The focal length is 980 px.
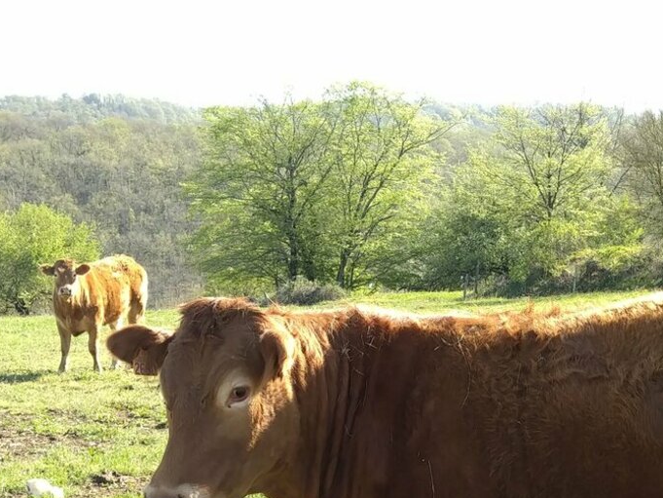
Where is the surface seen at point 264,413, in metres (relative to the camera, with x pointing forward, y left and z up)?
(4.22, 0.28, -0.71)

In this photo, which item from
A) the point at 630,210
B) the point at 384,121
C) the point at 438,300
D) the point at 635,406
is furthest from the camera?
the point at 384,121

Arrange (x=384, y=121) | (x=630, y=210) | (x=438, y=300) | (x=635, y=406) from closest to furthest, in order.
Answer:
(x=635, y=406)
(x=438, y=300)
(x=630, y=210)
(x=384, y=121)

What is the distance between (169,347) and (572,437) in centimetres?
182

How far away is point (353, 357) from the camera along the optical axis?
4568 mm

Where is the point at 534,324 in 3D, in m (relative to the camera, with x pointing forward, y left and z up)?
(4.40, -0.92, -0.34)

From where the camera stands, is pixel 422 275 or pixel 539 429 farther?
pixel 422 275

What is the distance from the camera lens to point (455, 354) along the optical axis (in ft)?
14.3

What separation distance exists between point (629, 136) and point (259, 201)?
67.1 ft

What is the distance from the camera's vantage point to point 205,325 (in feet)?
14.3

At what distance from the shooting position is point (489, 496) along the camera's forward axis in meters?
3.96

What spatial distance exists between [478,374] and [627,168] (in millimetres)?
42019

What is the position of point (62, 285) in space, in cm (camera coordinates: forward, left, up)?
(1895, 504, -69)

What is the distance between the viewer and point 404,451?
4181 millimetres

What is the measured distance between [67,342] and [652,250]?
27543 millimetres

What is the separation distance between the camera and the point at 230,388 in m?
4.22

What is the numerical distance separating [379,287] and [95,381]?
3812cm

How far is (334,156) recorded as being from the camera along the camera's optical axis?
2176 inches

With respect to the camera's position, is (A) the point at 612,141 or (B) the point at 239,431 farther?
(A) the point at 612,141

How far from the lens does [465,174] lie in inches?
2068

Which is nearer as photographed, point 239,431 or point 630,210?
point 239,431

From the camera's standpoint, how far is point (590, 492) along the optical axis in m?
3.82

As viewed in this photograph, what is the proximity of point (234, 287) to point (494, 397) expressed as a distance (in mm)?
52432
